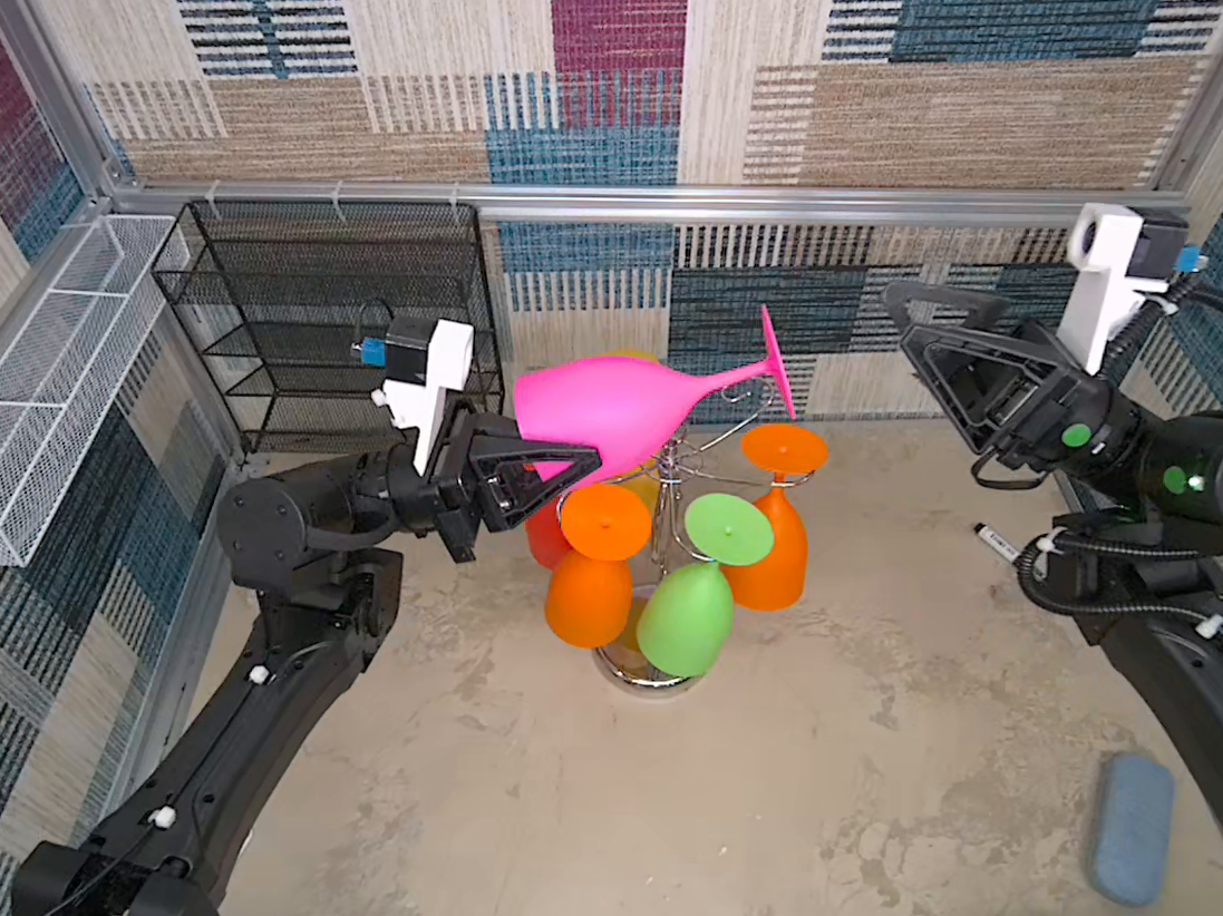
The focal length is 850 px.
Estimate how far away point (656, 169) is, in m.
0.970
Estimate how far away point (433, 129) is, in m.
0.923
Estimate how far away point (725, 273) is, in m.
1.083
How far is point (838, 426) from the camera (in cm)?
126.7
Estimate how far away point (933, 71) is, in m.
0.884
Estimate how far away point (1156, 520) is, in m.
0.490
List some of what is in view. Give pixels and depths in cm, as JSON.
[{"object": "blue grey sponge", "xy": [1125, 860], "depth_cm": 83.3}]
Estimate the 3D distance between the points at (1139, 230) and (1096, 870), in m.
0.656
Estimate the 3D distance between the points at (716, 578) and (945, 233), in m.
0.606
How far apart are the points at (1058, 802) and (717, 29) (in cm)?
86.8
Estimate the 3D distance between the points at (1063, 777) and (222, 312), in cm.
114.5
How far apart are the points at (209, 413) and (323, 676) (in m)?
0.804
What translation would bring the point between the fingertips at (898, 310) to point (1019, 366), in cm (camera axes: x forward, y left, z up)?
-4.4, -5.0, -4.0
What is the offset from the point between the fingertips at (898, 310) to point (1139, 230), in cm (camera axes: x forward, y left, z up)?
-5.5, -10.8, 2.9
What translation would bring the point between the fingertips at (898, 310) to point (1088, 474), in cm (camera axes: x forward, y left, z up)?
1.8, -12.2, -9.6
